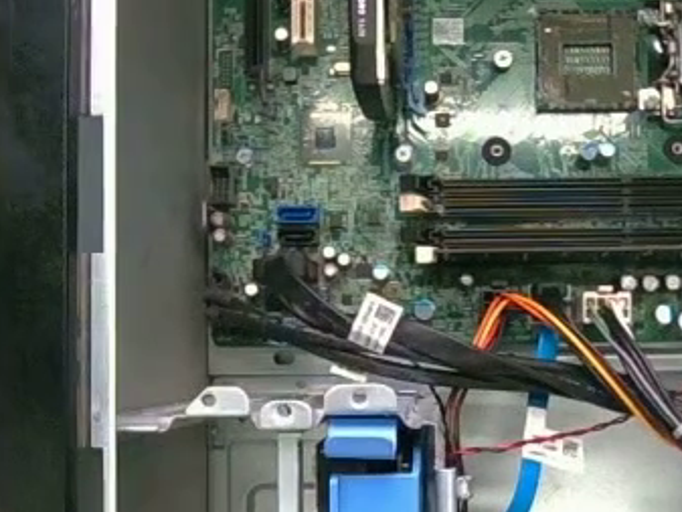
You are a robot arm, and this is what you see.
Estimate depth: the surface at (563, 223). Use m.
I'd say 0.317 m.
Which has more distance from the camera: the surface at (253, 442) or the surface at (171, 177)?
The surface at (253, 442) is deeper.
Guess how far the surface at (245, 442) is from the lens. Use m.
Somewhere near 0.347 m.
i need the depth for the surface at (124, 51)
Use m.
About 0.225 m.
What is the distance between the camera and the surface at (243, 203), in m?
Looks like 0.344 m.
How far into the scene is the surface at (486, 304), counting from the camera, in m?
It's about 0.322 m away.
